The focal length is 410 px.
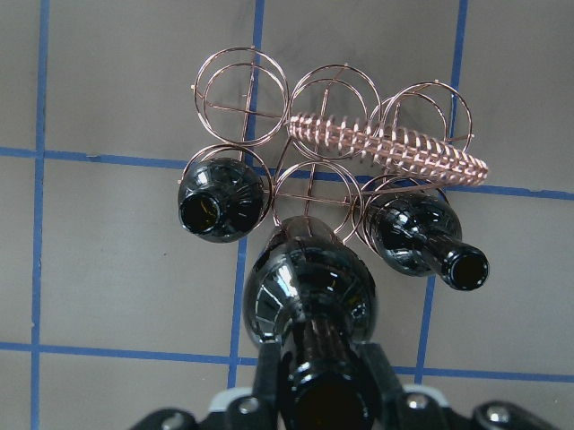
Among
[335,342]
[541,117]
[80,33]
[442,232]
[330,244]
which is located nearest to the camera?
[335,342]

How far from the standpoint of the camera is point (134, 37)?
18.59 inches

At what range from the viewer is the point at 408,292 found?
518 millimetres

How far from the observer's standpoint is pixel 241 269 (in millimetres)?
507

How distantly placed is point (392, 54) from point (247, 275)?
0.32m

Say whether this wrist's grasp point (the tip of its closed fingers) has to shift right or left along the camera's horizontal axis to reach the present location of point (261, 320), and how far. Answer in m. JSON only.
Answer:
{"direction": "left", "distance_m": 0.027}

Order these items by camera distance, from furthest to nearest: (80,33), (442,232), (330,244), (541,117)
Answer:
(541,117) → (80,33) → (442,232) → (330,244)

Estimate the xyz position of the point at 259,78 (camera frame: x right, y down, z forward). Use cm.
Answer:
(-3.8, -15.6, 48.3)

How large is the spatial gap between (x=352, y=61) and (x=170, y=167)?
0.809 ft

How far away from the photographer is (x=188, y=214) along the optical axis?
0.804 ft

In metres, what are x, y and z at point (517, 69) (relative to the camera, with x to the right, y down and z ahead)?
(0.269, -0.171, 0.493)

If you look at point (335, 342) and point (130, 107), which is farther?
point (130, 107)

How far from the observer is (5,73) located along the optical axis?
471mm

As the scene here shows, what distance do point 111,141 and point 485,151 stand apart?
44.6 cm

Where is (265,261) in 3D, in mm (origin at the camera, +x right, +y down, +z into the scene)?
(-15, 27, 228)

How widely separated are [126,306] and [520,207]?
0.50 m

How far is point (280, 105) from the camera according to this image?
0.49 m

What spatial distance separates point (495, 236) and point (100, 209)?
482 millimetres

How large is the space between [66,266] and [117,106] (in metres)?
0.20

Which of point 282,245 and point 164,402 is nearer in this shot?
point 282,245

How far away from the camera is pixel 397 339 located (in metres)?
0.52

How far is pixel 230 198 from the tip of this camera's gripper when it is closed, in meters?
0.17

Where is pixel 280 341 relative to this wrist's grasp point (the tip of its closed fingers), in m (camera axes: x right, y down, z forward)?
(-0.016, -0.008, 0.007)

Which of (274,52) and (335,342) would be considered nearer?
(335,342)

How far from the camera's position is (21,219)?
0.49 m

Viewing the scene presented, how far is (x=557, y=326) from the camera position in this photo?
1.741 ft

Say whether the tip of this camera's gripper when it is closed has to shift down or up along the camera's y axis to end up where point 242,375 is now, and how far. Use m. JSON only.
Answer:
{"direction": "down", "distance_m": 0.146}
